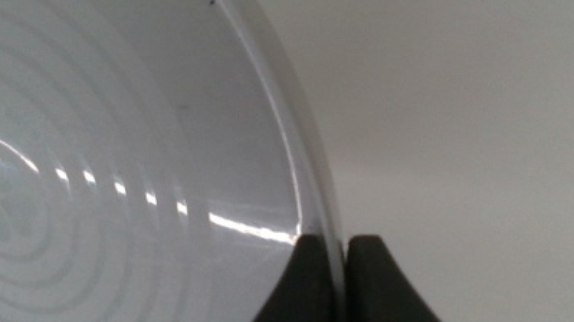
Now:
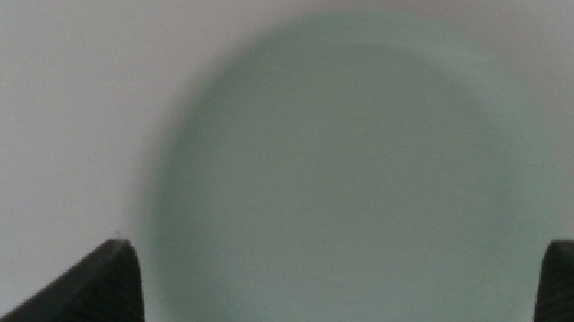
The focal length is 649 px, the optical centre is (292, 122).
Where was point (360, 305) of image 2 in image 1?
out of view
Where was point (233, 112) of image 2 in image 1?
out of view
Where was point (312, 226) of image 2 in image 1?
out of view
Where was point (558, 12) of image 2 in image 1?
out of view
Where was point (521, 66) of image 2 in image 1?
out of view
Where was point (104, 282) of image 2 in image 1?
on the gripper
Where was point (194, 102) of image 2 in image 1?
out of view
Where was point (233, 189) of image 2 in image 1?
out of view
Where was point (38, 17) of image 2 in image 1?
out of view
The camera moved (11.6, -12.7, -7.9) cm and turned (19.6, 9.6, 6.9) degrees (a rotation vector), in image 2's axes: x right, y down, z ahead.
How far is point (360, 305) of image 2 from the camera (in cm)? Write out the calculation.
In image 1: out of view, so can't triangulate
Estimated depth ~ 29.4 cm
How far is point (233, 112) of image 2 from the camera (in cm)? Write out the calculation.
In image 1: out of view, so can't triangulate
Estimated depth ~ 31.9 cm
